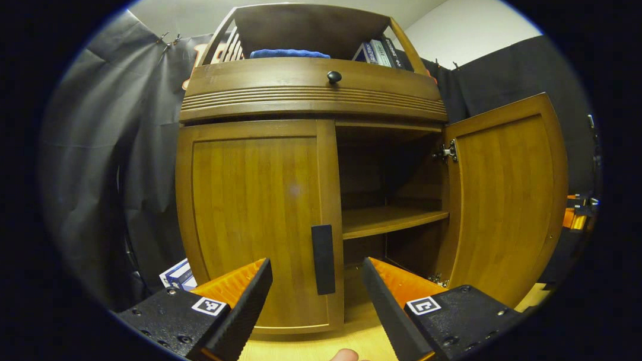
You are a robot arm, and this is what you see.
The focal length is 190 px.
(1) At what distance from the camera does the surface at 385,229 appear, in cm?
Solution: About 34 cm from the camera.
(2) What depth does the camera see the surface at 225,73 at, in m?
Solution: 0.27 m, roughly.
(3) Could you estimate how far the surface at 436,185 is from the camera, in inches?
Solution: About 16 in from the camera.
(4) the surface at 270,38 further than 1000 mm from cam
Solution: no
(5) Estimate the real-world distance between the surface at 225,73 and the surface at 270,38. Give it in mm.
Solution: I get 471 mm.
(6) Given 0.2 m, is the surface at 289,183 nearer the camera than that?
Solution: no
